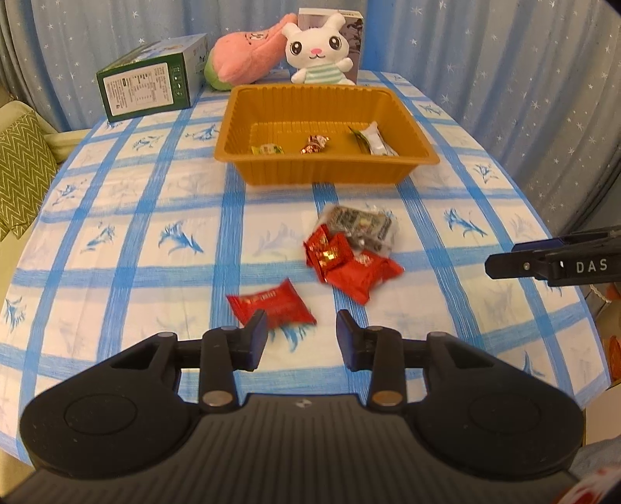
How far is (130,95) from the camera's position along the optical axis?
463 mm

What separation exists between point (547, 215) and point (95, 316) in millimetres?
1509

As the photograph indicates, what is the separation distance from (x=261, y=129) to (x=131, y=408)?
18.17 inches

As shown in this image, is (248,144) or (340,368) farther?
(248,144)

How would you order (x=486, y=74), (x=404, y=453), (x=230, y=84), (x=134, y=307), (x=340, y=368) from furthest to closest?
1. (x=486, y=74)
2. (x=230, y=84)
3. (x=134, y=307)
4. (x=340, y=368)
5. (x=404, y=453)

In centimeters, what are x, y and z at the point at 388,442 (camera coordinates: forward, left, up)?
(4.7, -1.7, -4.0)

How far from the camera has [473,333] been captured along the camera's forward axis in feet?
0.813

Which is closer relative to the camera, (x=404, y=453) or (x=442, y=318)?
(x=404, y=453)

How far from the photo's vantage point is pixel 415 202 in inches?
14.32

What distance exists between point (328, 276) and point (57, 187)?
48.1 cm

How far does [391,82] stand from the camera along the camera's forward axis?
0.663 meters

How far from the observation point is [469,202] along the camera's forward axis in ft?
1.213

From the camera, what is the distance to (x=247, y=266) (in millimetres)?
293

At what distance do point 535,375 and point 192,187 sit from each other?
0.481 meters

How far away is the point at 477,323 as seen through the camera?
0.254 m

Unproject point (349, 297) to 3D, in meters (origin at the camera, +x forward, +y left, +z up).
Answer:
(0.275, -0.045, -0.050)

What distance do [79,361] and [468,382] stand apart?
31.7 cm

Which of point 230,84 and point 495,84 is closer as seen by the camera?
point 230,84

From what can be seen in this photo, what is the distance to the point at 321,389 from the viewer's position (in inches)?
8.65

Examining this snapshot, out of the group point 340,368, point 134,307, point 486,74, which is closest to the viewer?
point 340,368

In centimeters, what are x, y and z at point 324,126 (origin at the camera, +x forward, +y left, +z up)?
(46.1, -3.5, 20.1)

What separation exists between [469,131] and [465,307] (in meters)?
0.760

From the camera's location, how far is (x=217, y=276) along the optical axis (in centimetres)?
28.5
